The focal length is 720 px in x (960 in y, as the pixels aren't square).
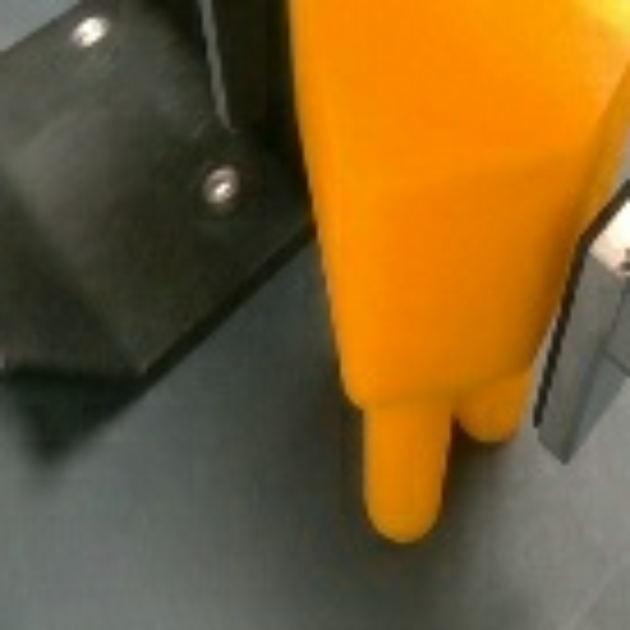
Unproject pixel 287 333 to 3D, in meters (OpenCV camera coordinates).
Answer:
(-0.008, 0.004, 0.205)

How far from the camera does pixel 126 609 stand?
0.560 ft

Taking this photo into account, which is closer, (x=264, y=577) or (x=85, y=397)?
(x=264, y=577)

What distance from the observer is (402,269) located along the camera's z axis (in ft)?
0.330

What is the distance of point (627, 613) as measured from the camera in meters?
0.162

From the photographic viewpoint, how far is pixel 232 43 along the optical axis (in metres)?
0.166

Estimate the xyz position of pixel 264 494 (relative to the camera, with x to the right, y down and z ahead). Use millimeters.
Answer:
(-13, 34, 182)

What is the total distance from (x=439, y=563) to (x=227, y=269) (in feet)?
0.284

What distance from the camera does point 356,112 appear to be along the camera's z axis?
9.7 cm

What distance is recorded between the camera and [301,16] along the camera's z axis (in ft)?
0.376

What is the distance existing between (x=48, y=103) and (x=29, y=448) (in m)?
0.095

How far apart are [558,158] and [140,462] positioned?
0.130 m

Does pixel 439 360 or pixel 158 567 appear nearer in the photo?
pixel 439 360

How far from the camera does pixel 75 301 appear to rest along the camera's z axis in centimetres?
20.2

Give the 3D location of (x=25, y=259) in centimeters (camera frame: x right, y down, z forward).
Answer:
(-7.8, -1.1, 20.0)

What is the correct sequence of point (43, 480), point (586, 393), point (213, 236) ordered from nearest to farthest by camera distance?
point (586, 393) → point (43, 480) → point (213, 236)

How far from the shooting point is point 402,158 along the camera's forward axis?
9.3 centimetres

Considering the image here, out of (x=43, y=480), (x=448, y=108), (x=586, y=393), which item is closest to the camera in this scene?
(x=448, y=108)

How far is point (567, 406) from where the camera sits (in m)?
0.132

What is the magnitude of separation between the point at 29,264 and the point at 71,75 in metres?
0.071

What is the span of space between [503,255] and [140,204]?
144 millimetres

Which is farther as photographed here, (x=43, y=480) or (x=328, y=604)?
(x=43, y=480)
